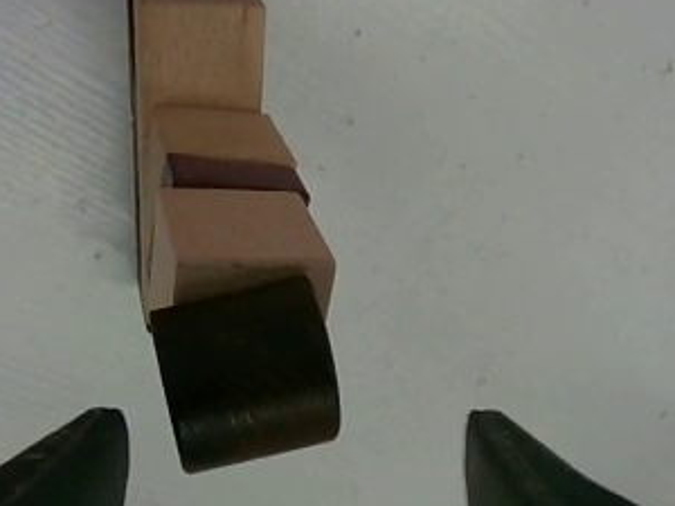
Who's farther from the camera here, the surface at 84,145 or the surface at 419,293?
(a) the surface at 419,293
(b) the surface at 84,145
a
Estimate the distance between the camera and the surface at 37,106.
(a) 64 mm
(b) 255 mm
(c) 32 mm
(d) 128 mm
b
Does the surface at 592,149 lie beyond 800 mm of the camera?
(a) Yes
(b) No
b
